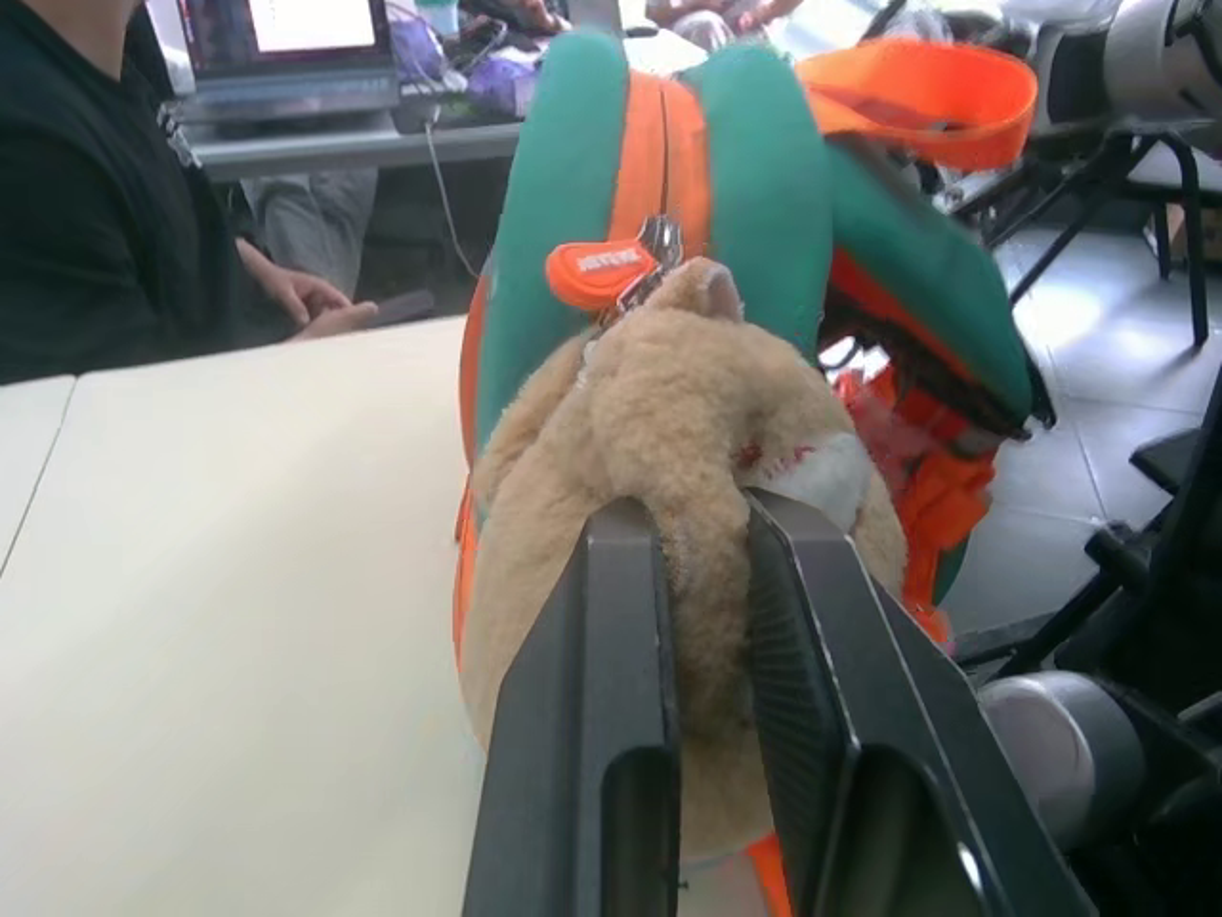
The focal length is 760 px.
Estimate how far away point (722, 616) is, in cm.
8.4
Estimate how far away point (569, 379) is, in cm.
11.6
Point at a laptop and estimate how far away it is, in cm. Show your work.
Location: (270, 58)
Endpoints: (191, 62), (394, 62)
Apparent span = 394 - 191 = 203 px
Real span ≈ 24.5 cm
Distance from the camera = focal length · real span / apparent span = 760 · 24.5 / 203 = 91.7 cm
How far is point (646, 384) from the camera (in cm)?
9.5
